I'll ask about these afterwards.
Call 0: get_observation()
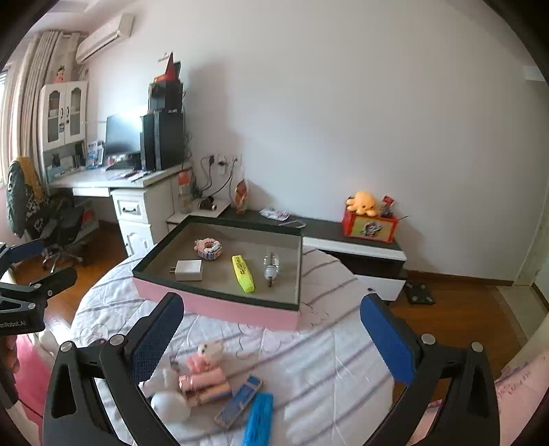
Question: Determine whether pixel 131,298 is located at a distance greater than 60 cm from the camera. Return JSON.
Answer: {"answer": false}

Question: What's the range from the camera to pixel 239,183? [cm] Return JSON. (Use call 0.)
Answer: {"answer_cm": 132.4}

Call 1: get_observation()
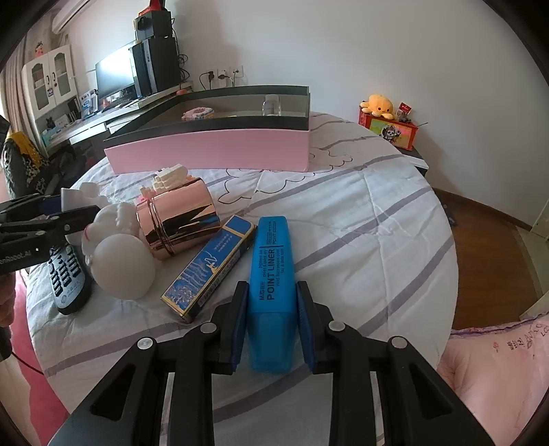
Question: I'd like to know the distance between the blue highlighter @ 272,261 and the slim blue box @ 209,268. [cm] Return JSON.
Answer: {"answer_cm": 3.8}

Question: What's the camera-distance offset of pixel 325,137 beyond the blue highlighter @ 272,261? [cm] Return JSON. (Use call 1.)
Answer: {"answer_cm": 14.7}

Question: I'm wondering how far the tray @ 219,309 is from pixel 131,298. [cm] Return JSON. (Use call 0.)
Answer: {"answer_cm": 17.4}

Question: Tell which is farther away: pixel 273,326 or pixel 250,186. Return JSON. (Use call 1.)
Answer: {"answer": "pixel 250,186"}

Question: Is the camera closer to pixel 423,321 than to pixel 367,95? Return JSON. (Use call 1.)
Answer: {"answer": true}

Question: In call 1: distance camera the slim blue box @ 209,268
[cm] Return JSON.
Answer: {"answer_cm": 12.1}

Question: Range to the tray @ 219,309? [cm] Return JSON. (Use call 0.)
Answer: {"answer_cm": 29.0}

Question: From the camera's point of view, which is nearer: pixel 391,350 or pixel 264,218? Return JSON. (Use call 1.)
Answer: {"answer": "pixel 391,350"}

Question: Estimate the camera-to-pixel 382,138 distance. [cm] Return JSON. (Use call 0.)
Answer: {"answer_cm": 109.5}

